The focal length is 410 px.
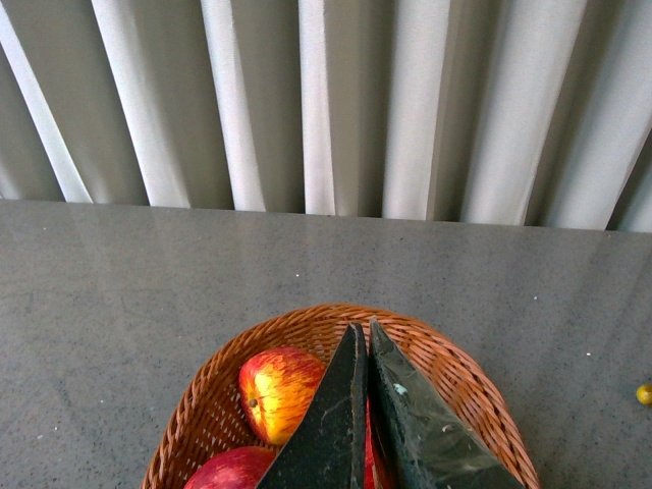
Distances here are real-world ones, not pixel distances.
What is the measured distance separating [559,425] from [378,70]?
45.7cm

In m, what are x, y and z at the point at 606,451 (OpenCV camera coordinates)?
(0.231, 0.165, 0.330)

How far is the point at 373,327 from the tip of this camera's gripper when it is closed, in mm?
4

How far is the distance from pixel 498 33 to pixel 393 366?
1.783 ft

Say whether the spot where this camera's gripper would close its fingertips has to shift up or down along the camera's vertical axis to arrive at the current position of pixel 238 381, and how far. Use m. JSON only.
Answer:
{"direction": "down", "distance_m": 0.082}

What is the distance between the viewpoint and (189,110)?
0.618m

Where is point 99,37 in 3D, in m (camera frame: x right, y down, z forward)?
(-0.326, -0.308, 0.581)

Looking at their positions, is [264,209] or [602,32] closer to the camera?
[602,32]

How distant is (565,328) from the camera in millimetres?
448

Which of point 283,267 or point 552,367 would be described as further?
point 283,267

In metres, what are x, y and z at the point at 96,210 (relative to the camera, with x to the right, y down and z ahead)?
(-0.395, -0.069, 0.699)

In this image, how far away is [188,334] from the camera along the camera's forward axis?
17.58 inches

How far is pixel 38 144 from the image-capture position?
69.2 cm

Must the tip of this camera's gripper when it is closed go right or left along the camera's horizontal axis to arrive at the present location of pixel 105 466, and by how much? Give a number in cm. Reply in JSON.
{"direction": "left", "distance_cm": 18.6}

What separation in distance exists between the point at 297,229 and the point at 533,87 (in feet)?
1.207

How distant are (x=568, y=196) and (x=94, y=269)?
27.29 inches

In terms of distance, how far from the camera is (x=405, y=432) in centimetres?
6.5

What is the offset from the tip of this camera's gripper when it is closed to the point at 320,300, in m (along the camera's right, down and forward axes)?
(-0.014, 0.038, 0.387)

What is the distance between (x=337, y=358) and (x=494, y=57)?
1.796ft

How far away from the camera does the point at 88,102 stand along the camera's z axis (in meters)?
0.617

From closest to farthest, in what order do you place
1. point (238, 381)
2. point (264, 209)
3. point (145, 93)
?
point (238, 381) → point (145, 93) → point (264, 209)

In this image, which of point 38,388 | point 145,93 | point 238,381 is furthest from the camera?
point 145,93

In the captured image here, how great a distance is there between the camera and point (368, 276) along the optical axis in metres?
0.527

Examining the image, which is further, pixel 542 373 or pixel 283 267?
pixel 283 267

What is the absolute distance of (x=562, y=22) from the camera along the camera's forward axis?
0.449 metres

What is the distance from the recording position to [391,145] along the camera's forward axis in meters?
0.588

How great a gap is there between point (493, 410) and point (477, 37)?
0.447m
